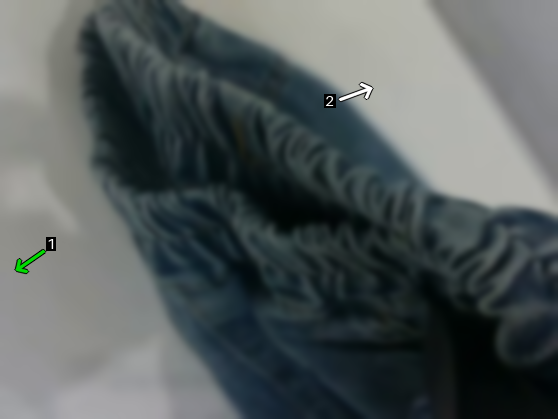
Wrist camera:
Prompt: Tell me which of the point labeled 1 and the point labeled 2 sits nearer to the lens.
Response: That would be the point labeled 1.

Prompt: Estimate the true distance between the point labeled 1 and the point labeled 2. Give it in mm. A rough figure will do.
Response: ~230 mm

